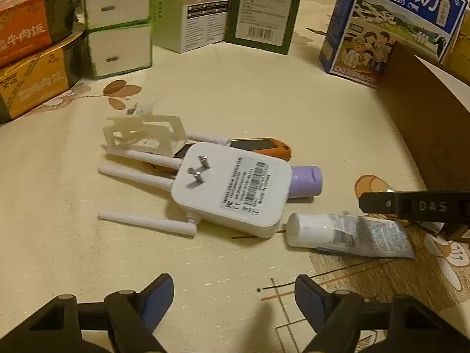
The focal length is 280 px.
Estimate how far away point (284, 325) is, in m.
0.19
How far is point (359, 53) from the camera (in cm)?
41.6
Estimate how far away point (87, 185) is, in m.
0.24
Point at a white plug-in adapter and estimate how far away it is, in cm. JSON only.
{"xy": [231, 189], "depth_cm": 20.7}
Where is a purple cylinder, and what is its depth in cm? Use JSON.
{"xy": [304, 181], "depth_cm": 24.4}
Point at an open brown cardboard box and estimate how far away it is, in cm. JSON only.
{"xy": [447, 135], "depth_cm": 26.6}
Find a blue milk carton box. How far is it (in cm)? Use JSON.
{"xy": [391, 30], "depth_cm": 36.4}
